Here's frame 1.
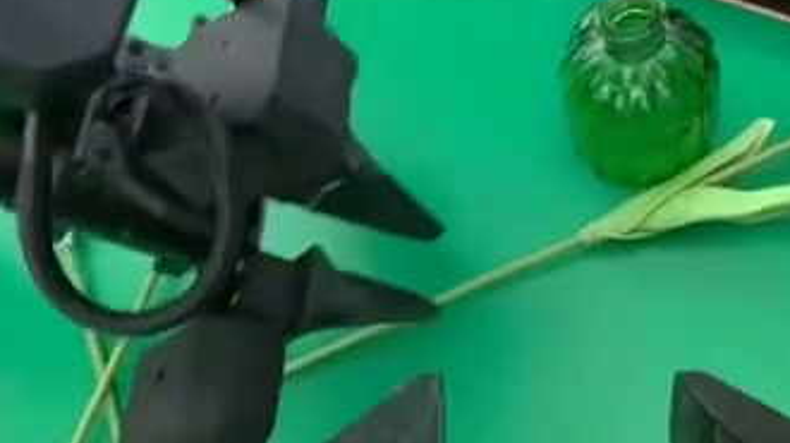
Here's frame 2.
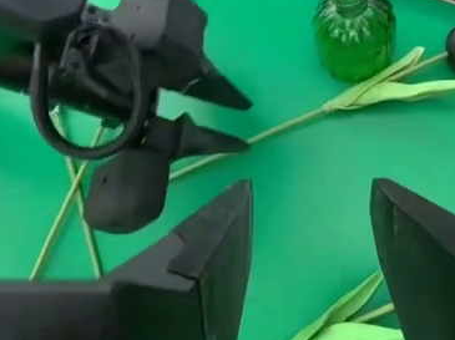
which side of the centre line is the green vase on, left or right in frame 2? Right
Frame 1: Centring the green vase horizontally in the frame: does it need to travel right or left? Left
